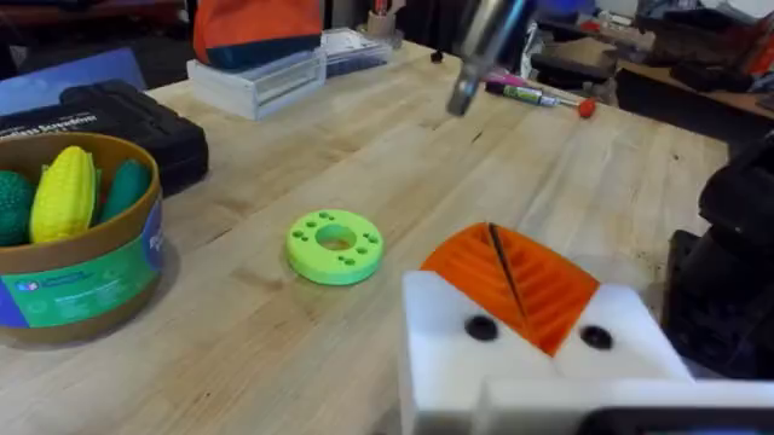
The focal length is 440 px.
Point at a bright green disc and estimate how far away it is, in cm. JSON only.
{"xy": [334, 239], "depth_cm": 42.3}
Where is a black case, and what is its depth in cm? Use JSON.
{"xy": [103, 108], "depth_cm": 45.2}
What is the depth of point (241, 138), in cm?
56.3
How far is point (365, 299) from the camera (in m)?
0.377
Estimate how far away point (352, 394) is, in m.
0.306
